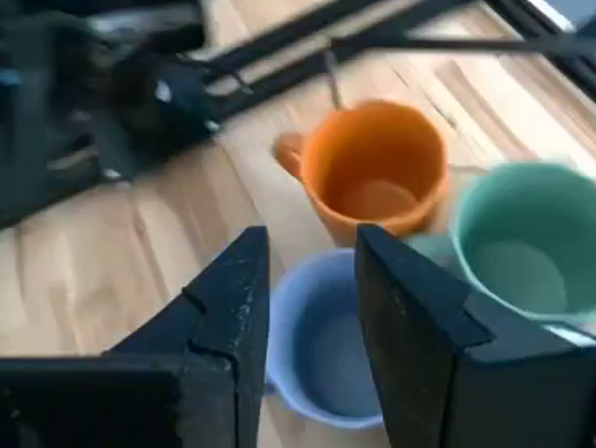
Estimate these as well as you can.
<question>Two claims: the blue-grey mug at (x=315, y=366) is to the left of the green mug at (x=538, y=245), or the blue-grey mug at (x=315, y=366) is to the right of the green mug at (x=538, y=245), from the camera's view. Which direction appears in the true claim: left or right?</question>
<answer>left</answer>
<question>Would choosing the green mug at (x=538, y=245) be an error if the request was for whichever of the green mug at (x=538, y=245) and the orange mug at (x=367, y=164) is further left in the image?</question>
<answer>yes</answer>
